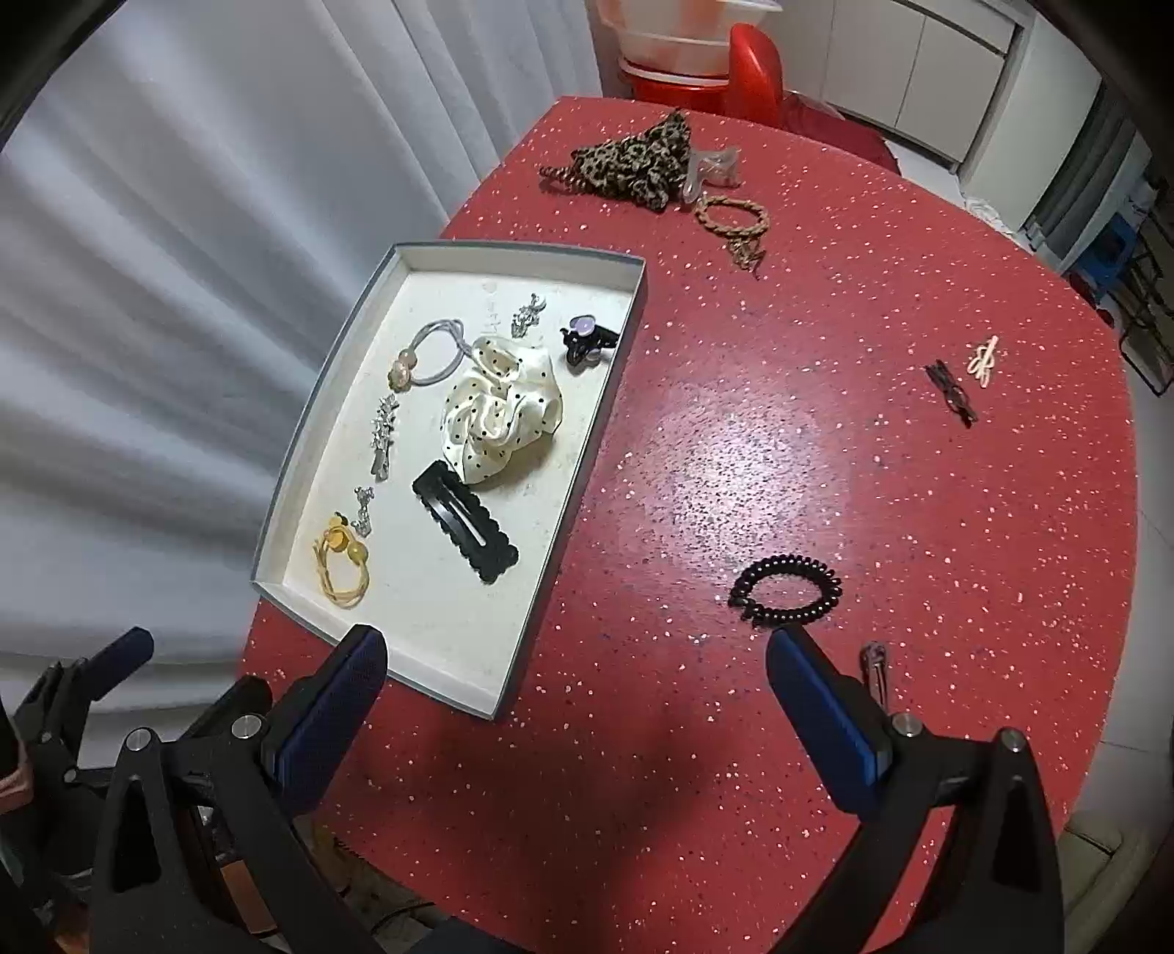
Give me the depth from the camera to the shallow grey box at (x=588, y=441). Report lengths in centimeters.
24.3cm
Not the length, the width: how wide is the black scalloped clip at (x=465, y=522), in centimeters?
2.9cm
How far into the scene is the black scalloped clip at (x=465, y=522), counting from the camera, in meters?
0.268m
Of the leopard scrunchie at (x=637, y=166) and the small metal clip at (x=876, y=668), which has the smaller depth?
The small metal clip
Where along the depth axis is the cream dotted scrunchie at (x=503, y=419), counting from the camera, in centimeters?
22.0cm
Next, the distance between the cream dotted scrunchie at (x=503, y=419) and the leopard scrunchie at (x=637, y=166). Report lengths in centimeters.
24.3cm
